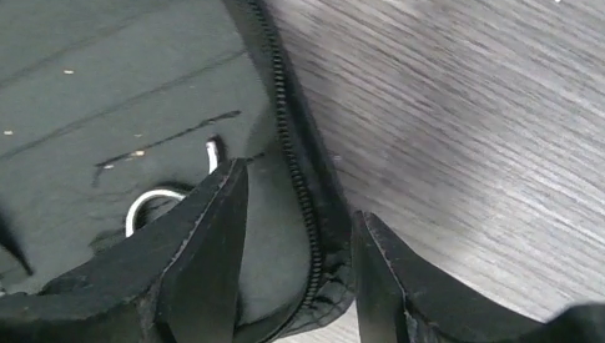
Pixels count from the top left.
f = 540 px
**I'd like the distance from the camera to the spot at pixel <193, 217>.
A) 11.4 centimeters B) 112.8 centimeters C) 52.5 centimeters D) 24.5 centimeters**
A) 11.4 centimeters

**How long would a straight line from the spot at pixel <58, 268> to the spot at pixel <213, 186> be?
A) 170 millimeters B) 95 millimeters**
B) 95 millimeters

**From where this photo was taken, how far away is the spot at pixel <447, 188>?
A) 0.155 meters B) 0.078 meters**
A) 0.155 meters

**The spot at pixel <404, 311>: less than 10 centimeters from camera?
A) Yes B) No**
A) Yes

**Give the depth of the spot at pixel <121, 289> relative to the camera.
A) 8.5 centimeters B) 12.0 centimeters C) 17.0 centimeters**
A) 8.5 centimeters

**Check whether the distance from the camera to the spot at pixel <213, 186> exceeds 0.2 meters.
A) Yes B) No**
B) No

